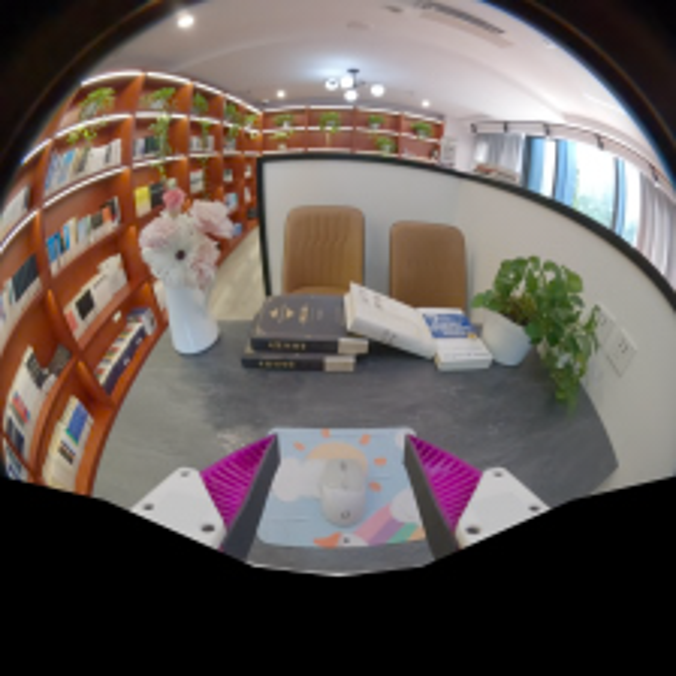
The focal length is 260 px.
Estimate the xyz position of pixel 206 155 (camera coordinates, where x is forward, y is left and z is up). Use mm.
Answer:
(2002, 1391, 1915)

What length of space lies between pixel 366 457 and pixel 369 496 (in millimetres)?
68

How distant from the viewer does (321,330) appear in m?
0.542

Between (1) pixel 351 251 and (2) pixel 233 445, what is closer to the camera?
(2) pixel 233 445

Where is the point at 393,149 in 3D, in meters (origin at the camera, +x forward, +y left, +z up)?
(3.471, -0.910, 3.101)

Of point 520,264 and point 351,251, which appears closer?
point 520,264

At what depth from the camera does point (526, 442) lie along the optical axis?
39.0cm

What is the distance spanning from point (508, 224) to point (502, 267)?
1.978 feet

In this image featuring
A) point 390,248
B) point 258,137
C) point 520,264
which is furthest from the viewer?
point 258,137

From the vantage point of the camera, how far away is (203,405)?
44.9 centimetres

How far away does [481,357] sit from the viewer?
1.775 ft

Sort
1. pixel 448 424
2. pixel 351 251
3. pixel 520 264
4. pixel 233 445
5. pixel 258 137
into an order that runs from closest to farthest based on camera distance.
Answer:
1. pixel 233 445
2. pixel 448 424
3. pixel 520 264
4. pixel 351 251
5. pixel 258 137

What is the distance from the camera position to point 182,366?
52.5cm

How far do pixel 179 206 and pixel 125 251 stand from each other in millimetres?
1604

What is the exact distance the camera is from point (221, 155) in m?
2.303

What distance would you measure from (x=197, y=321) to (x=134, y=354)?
1.488 m

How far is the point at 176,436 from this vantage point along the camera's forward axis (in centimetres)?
38.9

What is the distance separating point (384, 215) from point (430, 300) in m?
0.556

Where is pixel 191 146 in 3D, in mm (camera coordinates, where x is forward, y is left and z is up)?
(1724, 1436, 1863)

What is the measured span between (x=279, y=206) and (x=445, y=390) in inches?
49.98

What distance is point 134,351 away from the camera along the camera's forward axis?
1470mm

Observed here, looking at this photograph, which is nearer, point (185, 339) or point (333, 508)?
point (333, 508)

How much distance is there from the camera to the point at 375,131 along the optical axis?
3.263 metres
